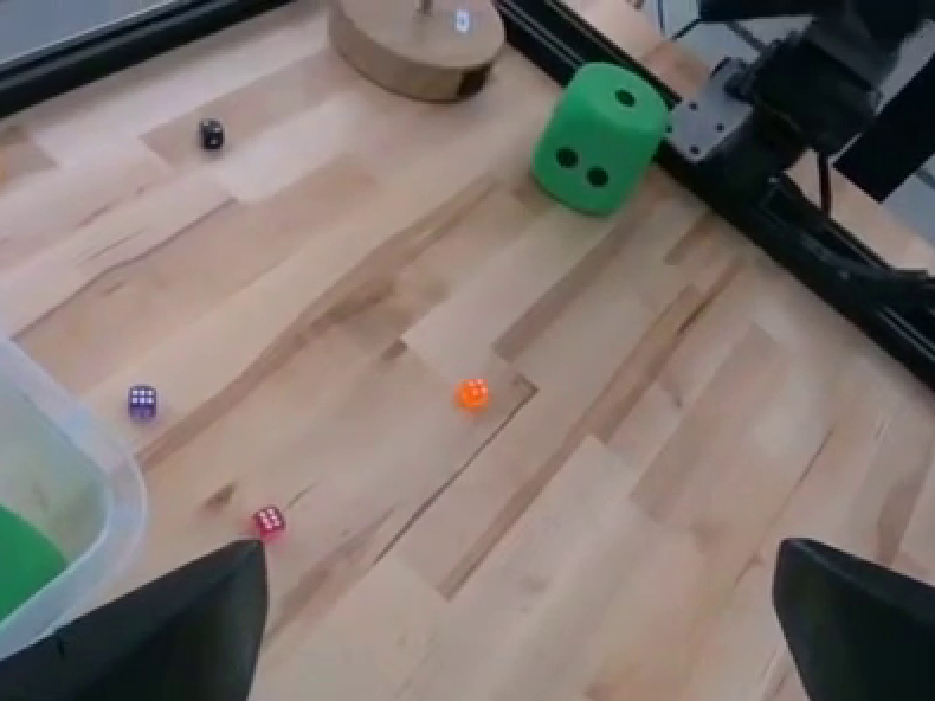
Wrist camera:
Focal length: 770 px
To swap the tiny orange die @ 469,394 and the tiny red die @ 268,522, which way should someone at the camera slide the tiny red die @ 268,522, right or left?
Right

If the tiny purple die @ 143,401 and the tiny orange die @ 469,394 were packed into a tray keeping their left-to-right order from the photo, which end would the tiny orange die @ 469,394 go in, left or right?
Right

